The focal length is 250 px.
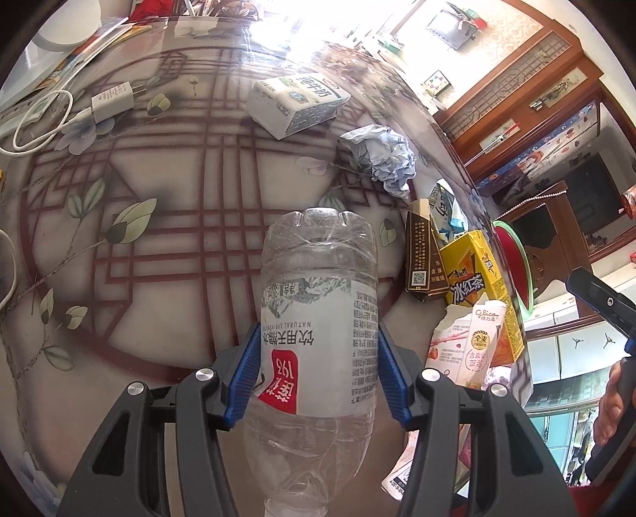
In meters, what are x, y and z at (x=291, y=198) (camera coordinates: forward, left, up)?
(0.186, 0.021, 0.055)

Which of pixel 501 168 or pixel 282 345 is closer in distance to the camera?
pixel 282 345

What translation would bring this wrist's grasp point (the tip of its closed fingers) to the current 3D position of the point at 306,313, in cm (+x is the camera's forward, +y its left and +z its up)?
(-4.3, 0.4, 1.8)

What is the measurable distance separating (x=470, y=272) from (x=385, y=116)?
0.28m

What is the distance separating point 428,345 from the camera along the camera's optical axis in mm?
197

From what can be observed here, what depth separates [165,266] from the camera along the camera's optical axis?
0.13 metres

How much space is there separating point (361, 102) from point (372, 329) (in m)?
0.35

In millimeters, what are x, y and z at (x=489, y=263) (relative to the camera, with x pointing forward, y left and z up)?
(191, -163, 5)

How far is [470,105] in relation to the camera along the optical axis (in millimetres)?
1732

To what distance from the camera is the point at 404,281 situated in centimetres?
20.9

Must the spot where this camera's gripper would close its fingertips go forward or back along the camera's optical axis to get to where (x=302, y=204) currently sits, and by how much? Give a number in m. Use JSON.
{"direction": "forward", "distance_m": 0.058}

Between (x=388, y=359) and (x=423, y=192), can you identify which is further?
(x=423, y=192)

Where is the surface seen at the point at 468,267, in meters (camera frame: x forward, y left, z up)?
(0.193, -0.137, 0.001)

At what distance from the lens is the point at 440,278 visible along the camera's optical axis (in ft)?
0.67

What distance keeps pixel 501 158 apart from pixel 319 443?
2.57 meters

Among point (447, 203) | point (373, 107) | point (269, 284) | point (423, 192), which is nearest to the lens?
point (269, 284)

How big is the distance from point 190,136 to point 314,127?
0.426 ft

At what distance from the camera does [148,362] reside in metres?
0.10

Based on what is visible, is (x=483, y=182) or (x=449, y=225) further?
(x=483, y=182)

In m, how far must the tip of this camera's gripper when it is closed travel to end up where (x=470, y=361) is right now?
0.11

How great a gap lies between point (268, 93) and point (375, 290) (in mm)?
186

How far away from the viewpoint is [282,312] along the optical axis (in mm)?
91

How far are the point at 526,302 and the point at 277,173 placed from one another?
0.65 m

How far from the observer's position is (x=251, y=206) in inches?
6.61

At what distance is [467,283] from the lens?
19.6 centimetres

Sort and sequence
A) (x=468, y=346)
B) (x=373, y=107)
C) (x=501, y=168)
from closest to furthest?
1. (x=468, y=346)
2. (x=373, y=107)
3. (x=501, y=168)

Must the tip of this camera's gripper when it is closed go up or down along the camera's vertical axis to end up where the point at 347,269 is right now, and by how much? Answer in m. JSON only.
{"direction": "up", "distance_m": 0.034}
